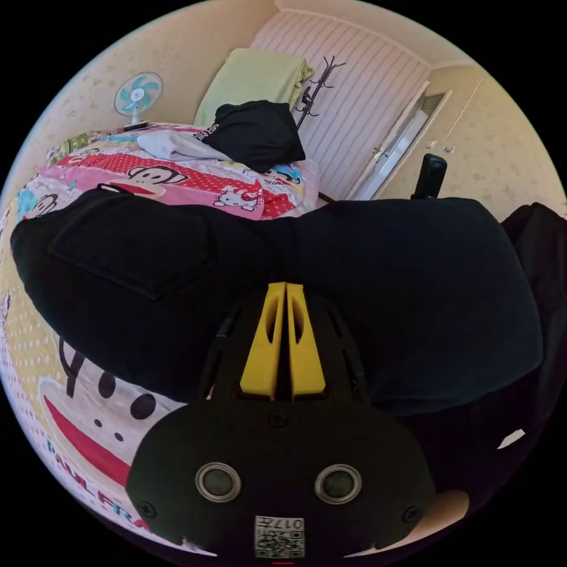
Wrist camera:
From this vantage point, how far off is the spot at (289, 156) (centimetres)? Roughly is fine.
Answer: 58 centimetres
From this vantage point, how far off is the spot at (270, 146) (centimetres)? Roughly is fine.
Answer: 47 centimetres
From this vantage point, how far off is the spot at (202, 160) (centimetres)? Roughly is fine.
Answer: 38 centimetres
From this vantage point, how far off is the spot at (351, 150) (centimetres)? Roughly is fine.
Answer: 171 centimetres
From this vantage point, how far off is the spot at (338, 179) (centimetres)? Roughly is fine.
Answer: 210 centimetres
